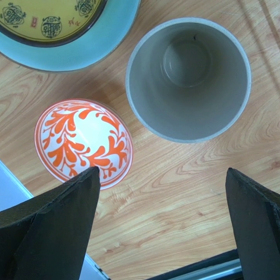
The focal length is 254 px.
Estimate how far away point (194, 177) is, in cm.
35.7
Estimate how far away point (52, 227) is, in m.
0.086
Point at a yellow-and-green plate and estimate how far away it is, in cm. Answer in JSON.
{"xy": [51, 23], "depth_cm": 25.9}
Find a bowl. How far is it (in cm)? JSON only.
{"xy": [84, 143], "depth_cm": 33.1}
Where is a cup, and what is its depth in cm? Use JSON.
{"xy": [188, 76], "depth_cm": 29.8}
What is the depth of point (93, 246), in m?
0.433
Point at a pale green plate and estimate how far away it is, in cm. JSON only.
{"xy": [86, 51], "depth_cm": 25.8}
